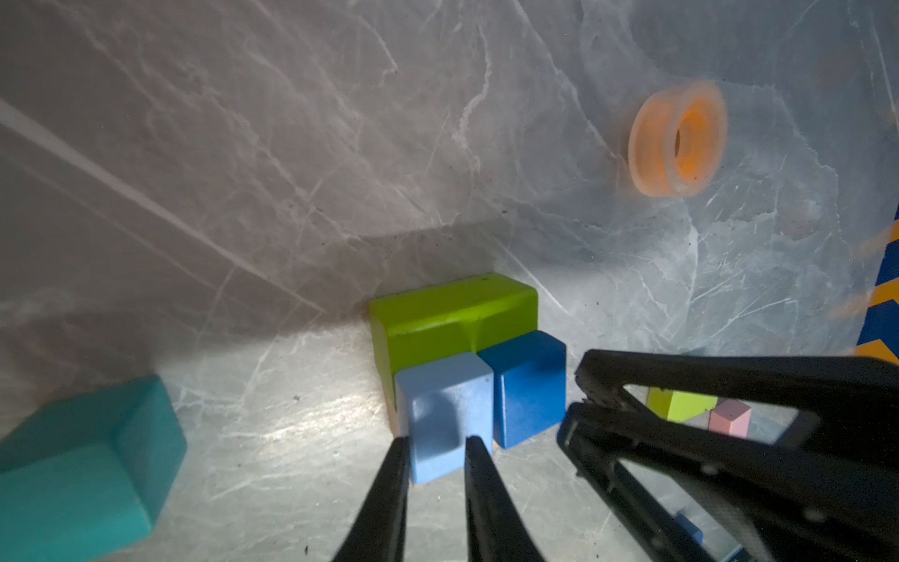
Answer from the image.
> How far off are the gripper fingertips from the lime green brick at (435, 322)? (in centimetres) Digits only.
3.8
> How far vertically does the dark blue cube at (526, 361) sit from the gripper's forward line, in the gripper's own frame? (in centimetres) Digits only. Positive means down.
-1.6
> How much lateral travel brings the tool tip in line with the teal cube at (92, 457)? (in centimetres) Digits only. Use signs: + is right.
-8.2
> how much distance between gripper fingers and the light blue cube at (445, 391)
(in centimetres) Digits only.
1.9
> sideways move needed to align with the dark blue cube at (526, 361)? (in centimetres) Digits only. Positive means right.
3.1
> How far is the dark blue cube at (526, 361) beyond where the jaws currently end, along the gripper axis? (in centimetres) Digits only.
2.1
